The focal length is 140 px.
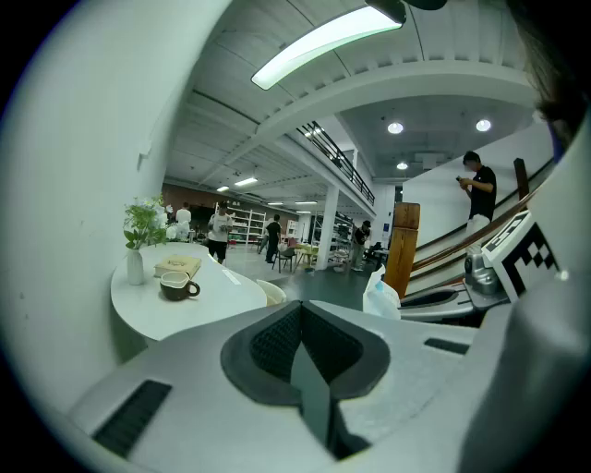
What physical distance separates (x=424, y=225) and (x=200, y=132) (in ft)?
13.537

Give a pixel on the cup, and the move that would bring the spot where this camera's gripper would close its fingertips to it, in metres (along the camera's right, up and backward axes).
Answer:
(175, 286), offset (-0.375, -0.105, -0.214)

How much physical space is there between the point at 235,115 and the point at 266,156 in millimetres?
1382

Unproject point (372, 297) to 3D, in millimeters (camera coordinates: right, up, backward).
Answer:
(82, -70, -136)

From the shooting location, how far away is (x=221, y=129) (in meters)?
1.976

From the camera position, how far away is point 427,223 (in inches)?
62.12

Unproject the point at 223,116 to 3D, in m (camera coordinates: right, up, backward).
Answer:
(-1.054, 1.648, -1.467)

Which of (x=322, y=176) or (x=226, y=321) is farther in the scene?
(x=322, y=176)

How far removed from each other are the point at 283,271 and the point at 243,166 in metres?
3.169

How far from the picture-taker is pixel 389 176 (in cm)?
637.5

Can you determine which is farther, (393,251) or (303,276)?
(303,276)

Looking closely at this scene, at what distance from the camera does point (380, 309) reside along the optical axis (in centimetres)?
12.4

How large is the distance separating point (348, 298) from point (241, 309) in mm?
2193

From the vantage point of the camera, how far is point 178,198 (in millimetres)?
4212

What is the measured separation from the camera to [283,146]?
2178 millimetres

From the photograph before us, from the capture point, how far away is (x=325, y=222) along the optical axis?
12.355ft

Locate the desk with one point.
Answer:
[199,306]

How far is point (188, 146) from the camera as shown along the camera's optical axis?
93.72 inches
